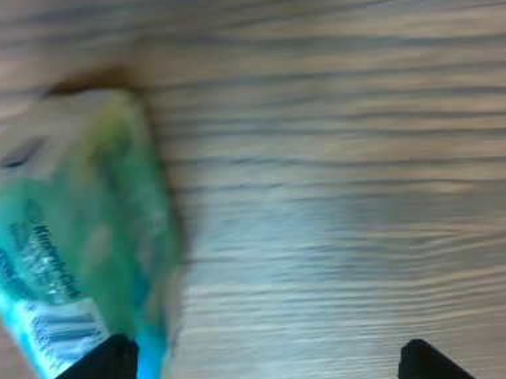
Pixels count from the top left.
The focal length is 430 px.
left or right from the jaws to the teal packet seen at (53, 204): left
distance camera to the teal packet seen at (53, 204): 0.077 m
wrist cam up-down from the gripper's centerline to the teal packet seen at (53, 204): 0.039 m up
